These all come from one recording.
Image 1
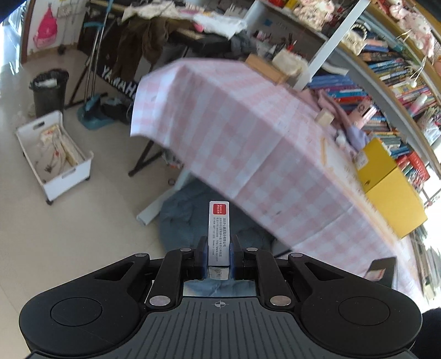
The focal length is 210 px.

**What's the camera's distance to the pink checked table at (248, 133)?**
386mm

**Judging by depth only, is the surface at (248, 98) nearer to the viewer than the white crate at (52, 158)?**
Yep

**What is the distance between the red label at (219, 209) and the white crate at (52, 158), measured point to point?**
1052mm

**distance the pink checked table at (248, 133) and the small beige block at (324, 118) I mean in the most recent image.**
359mm

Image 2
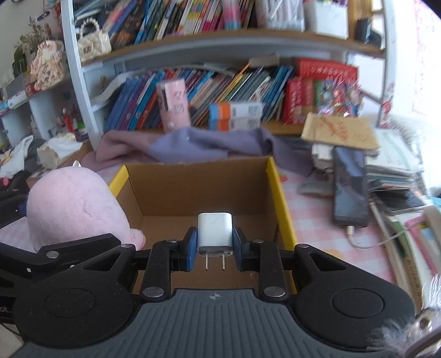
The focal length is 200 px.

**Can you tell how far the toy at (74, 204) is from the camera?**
113mm

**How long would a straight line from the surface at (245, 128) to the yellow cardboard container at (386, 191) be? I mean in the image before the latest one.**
394mm

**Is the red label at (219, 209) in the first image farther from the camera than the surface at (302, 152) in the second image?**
Nope

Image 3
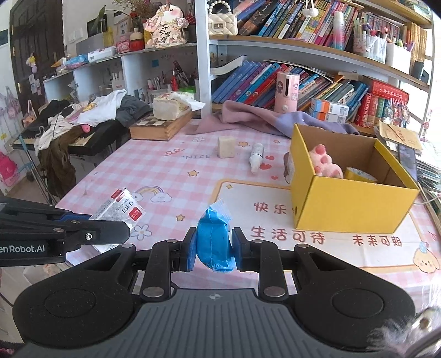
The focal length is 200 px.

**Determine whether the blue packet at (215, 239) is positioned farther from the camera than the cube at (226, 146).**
Nope

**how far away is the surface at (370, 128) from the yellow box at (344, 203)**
653mm

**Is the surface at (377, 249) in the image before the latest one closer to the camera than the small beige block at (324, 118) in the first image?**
Yep

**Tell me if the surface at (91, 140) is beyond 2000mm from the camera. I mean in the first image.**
Nope

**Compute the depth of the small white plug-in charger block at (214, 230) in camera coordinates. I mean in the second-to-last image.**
136mm

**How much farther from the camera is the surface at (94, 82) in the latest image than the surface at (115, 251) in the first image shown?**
287mm

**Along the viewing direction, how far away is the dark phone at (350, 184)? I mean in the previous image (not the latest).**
323mm

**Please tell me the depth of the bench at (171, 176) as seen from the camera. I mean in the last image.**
483mm

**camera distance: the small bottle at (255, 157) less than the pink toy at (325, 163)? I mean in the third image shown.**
Nope

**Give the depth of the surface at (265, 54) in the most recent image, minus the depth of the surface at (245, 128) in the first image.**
390mm

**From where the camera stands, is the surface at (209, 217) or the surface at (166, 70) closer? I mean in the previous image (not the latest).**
The surface at (209, 217)

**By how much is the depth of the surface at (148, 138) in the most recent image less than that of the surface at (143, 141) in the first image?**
562mm

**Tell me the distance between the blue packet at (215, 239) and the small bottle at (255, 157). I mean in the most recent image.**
379mm

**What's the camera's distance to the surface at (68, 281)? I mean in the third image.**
50mm

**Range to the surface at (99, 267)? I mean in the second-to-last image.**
69mm

